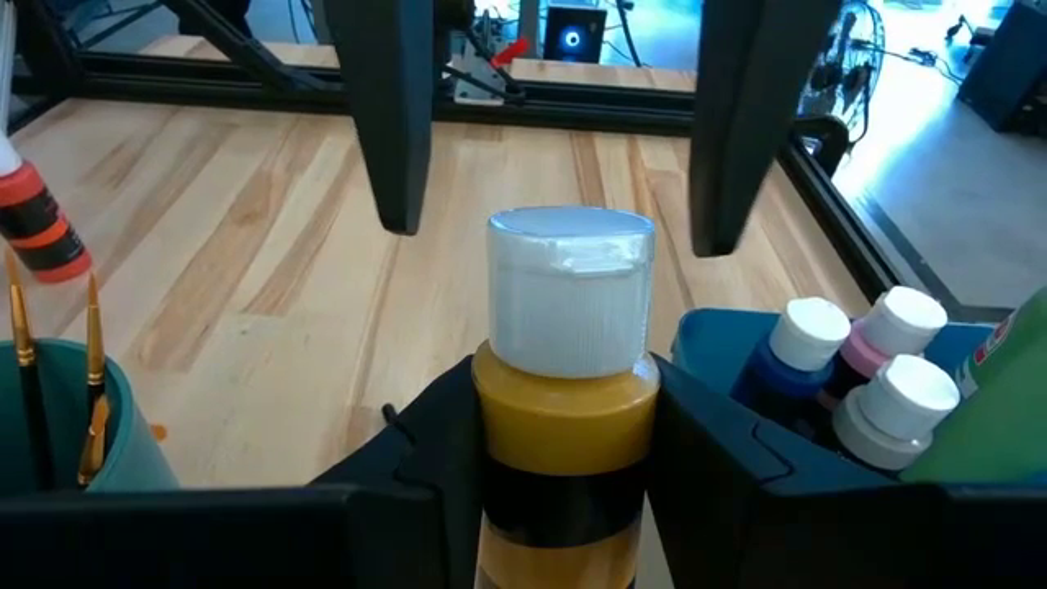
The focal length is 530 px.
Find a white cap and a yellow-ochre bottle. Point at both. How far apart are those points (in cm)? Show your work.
White cap: pixel (568, 252), depth ≈ 7.4 cm
Yellow-ochre bottle: pixel (565, 370), depth ≈ 7.9 cm
Offset in the image plane ≈ 1.7 cm
Depth offset = 7.9 - 7.4 = 0.5 cm
Distance = √(offset in the image plane² + depth offset²) = √(1.7² + 0.5²) = 1.8 cm
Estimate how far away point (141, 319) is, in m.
0.333
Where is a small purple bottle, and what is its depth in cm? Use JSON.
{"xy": [787, 373], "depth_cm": 23.6}
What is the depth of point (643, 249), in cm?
7.7
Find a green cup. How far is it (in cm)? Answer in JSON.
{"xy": [136, 472], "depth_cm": 15.3}
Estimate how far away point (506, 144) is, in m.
0.522
